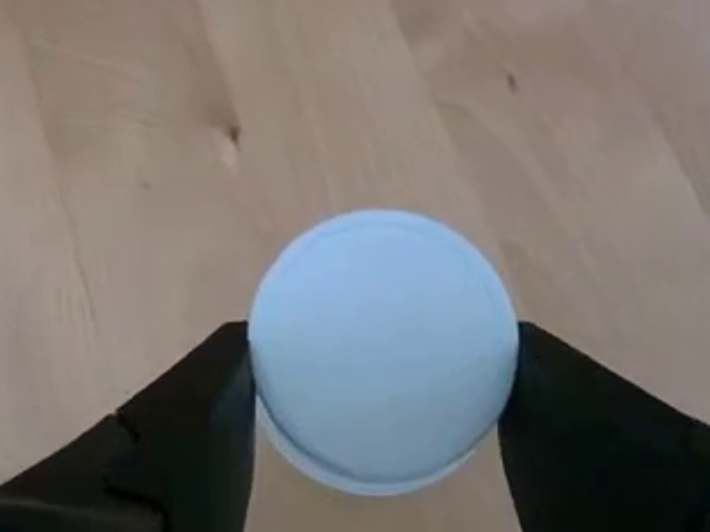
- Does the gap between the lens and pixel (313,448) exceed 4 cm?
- yes
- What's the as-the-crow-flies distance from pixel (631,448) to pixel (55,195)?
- 14.9 cm
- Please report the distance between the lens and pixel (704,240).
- 17.9 cm
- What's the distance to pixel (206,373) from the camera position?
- 8.5 cm
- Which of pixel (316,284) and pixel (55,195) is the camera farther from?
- pixel (55,195)
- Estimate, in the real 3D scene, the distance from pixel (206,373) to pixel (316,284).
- 2.2 cm
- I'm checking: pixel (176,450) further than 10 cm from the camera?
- no
